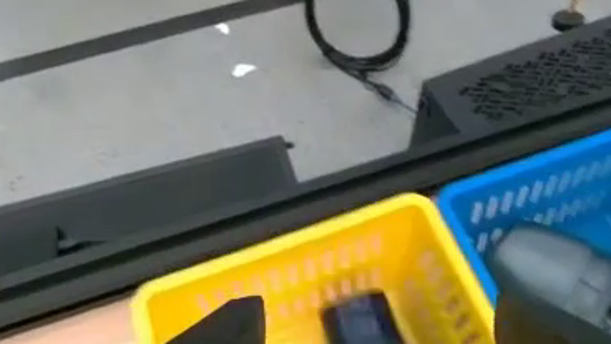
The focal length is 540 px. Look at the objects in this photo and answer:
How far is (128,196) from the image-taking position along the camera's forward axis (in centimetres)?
66.9

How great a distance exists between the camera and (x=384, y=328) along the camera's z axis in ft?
0.648

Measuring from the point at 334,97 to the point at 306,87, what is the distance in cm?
8.2

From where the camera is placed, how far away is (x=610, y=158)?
0.217m

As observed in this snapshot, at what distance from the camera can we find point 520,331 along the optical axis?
0.091 metres

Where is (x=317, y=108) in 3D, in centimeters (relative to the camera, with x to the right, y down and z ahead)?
(3.4, -15.8, 138.8)

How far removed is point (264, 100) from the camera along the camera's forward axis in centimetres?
141.1

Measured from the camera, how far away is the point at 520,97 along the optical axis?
0.638 metres

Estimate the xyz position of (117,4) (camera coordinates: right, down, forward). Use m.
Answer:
(-0.550, -0.488, 1.637)

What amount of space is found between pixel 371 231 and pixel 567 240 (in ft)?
0.247

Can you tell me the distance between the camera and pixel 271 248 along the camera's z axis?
0.187m

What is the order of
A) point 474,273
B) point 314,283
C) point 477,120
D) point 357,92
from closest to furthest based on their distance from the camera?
point 474,273 < point 314,283 < point 477,120 < point 357,92

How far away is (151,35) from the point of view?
1.559m

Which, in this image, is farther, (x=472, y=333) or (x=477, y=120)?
(x=477, y=120)

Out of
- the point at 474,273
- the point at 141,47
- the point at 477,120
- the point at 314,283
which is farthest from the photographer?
the point at 141,47

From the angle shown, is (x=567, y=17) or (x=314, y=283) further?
(x=567, y=17)

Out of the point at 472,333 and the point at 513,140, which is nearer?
the point at 472,333

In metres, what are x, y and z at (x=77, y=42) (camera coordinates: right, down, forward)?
(-0.636, -0.359, 1.556)

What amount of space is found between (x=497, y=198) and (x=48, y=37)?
1.630m

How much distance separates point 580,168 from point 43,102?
146.9 cm

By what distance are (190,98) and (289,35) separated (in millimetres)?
337

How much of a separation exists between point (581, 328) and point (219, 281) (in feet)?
0.426

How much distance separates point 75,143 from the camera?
1.358 m
